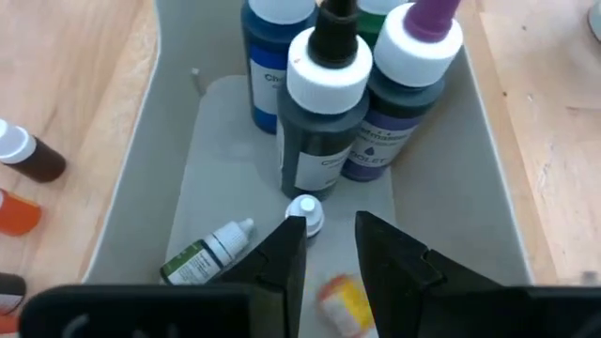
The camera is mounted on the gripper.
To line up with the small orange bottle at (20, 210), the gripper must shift left.
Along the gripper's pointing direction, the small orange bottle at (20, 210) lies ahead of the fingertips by 37 mm.
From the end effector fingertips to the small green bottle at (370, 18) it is 84 mm.
